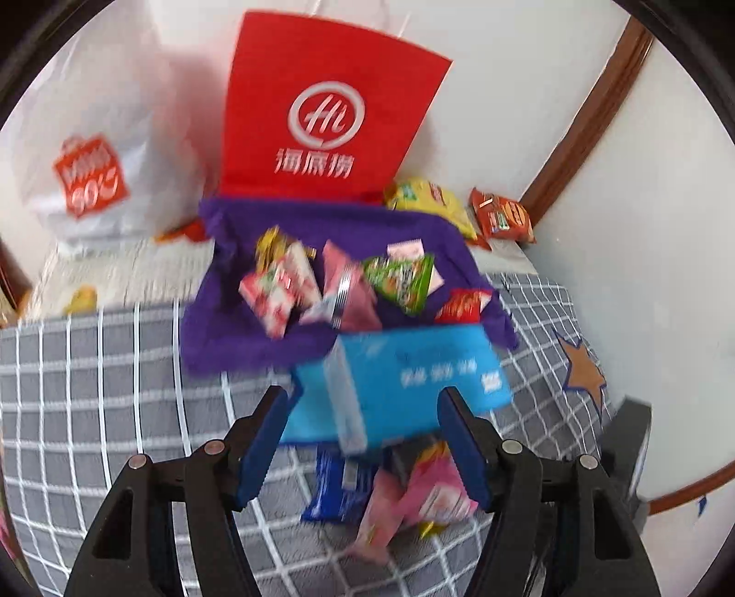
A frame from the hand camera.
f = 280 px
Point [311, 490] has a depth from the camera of 0.19 meters.
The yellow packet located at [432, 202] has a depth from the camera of 0.44 meters.
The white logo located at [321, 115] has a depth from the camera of 0.25 meters.
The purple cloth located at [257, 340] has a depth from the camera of 0.21 meters.
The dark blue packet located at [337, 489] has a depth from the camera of 0.18 meters.
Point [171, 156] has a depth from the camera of 0.21 meters.
